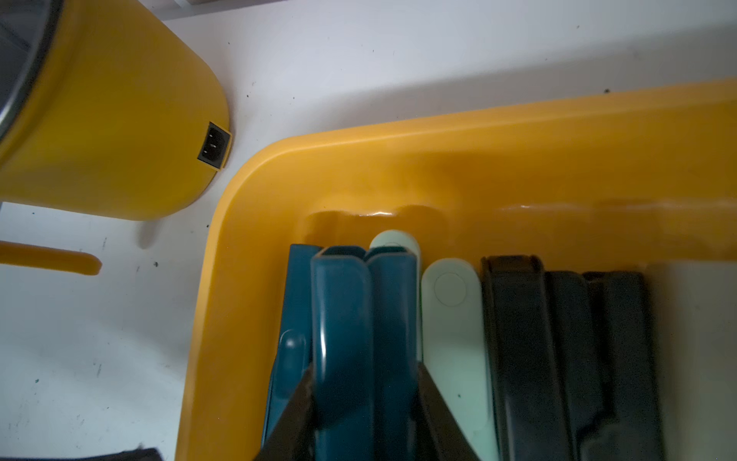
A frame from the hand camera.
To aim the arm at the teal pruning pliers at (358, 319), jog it 0.003 meters to the left and 0.037 meters up.
